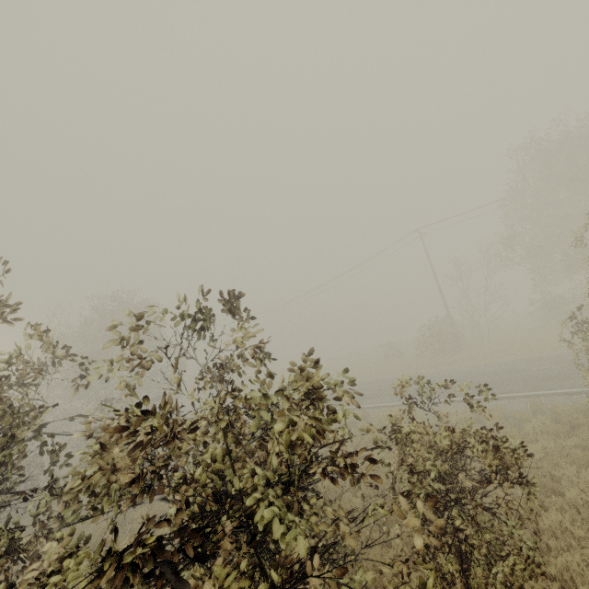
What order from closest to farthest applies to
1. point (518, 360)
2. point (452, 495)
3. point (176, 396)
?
point (452, 495)
point (518, 360)
point (176, 396)

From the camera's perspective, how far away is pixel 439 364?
2388cm

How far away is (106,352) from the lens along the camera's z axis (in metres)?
25.0

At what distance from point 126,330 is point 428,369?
26112 millimetres

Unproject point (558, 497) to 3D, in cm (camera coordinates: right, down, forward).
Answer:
(615, 473, 687)

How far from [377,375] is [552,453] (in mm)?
20396

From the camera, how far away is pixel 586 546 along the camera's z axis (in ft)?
17.6

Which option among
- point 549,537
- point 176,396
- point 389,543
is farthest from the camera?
point 176,396

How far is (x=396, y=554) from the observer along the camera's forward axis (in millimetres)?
6117

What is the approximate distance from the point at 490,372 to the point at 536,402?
6.56 meters

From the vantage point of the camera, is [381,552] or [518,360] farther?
[518,360]

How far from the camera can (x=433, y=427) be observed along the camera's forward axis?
12586 mm

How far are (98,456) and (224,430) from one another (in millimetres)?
1717

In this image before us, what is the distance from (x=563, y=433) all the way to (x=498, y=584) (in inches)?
320

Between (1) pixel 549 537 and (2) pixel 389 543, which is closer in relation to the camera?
(1) pixel 549 537

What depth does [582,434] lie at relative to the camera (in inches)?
319

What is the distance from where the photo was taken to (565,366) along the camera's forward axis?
47.1 ft

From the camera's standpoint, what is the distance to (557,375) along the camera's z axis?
13.5m

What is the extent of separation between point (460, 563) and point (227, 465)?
3.56 m

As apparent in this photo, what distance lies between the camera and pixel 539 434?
9188 mm

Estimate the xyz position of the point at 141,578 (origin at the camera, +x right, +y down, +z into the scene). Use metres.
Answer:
(-0.92, 1.71, 1.77)

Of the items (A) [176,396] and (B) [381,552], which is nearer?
(B) [381,552]
